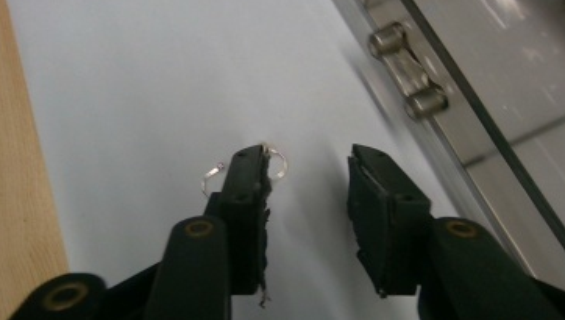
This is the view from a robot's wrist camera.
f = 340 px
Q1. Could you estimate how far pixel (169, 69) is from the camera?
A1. ~139 millimeters.

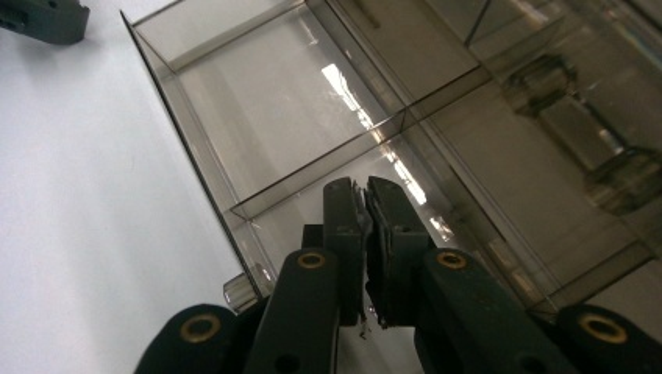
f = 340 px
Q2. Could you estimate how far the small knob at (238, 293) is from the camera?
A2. ~96 millimeters.

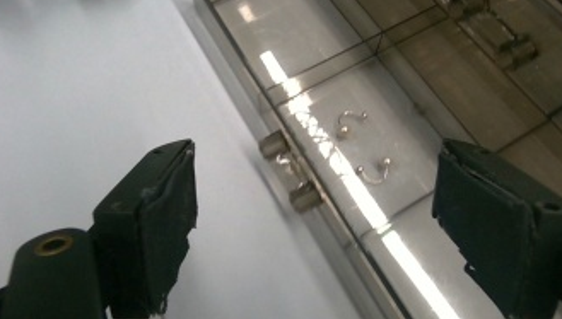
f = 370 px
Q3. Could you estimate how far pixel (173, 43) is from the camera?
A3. ~190 millimeters.

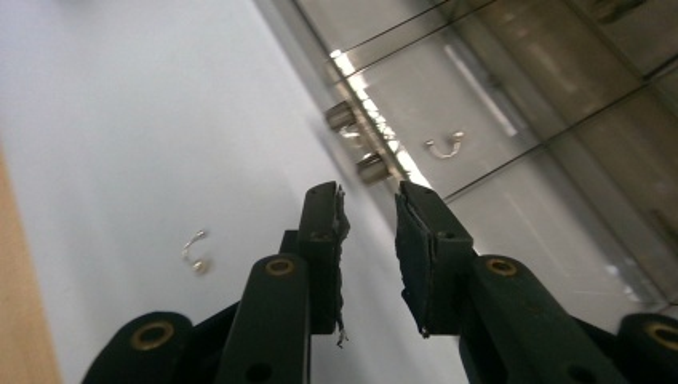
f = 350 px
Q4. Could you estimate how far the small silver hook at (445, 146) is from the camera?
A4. ~150 millimeters.

